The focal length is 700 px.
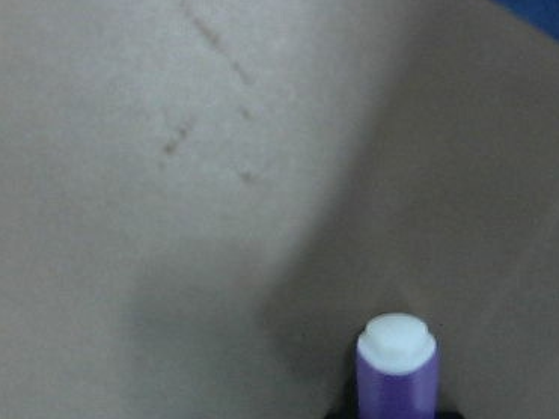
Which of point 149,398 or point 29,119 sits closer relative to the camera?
point 29,119

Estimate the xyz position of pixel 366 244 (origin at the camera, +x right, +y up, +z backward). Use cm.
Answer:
(1.7, -0.7, -13.5)

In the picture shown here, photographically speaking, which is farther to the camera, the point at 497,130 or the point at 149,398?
the point at 149,398

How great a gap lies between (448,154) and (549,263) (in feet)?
0.102

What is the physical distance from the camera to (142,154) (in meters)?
0.131

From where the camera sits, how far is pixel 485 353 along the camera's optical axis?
143 millimetres

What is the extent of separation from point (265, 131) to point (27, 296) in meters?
0.059

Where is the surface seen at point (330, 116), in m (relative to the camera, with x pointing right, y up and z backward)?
(0.009, 0.017, -0.126)

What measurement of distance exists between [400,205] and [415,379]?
0.033m

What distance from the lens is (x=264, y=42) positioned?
0.122m

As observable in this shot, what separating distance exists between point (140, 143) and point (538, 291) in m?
0.082

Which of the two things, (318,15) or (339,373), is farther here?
(339,373)

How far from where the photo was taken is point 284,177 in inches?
5.14

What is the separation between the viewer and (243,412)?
0.151 m

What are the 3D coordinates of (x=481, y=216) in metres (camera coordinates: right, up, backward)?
(0.039, -0.001, -0.131)

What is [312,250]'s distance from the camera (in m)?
0.136

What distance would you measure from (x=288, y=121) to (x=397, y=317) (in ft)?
0.148

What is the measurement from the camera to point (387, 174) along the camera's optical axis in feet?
0.424

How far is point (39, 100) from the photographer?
0.419 feet

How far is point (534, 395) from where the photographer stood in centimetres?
14.6
